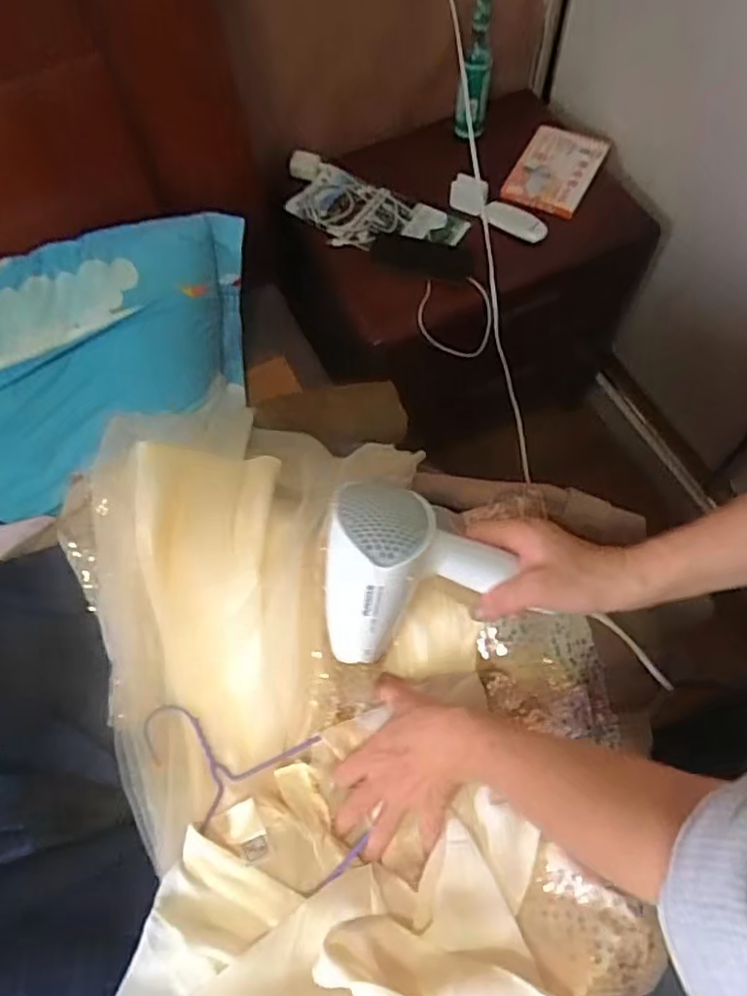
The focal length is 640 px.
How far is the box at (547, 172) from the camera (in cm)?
107.1
